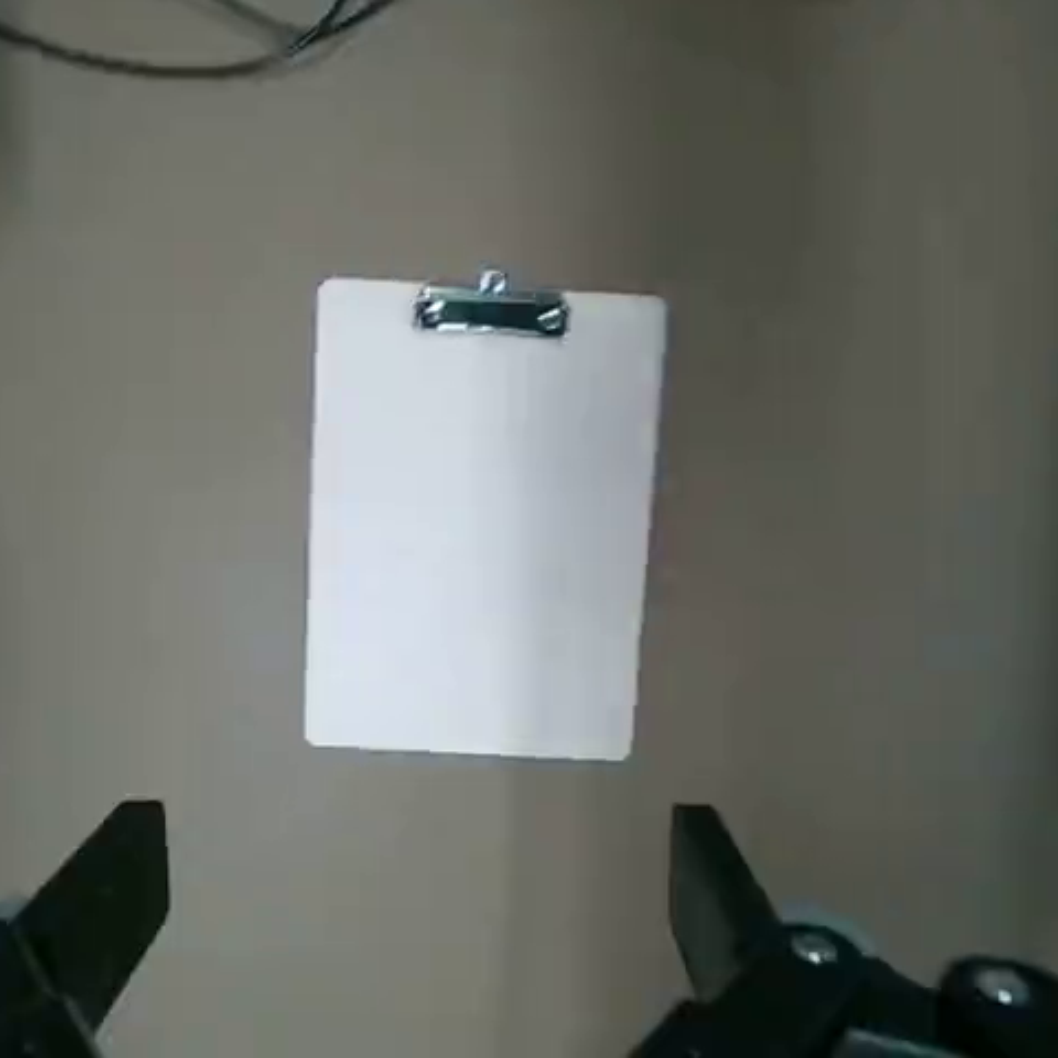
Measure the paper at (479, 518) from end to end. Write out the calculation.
True span ≈ 27.6 cm
Edges: (466, 752), (490, 336)
Apparent span = √((490 - 466)² + (752 - 336)²) = 417 px
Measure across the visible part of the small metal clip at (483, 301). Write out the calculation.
True span ≈ 9.5 cm
Edges: (418, 298), (567, 306)
Apparent span = √((567 - 418)² + (306 - 298)²) = 149 px
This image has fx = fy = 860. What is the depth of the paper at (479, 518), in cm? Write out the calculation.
Depth = focal length · true span / apparent span = 860 · 27.6 / 417 = 56.9 cm
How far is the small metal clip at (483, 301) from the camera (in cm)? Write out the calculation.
Depth = focal length · true span / apparent span = 860 · 9.5 / 149 = 54.8 cm
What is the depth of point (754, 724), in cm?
57.7
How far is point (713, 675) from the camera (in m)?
0.573
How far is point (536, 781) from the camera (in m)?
0.581
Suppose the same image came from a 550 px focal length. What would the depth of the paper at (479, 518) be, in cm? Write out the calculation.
Depth = focal length · true span / apparent span = 550 · 27.6 / 417 = 36.4 cm
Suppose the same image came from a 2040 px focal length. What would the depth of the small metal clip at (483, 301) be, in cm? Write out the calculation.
Depth = focal length · true span / apparent span = 2040 · 9.5 / 149 = 130.1 cm
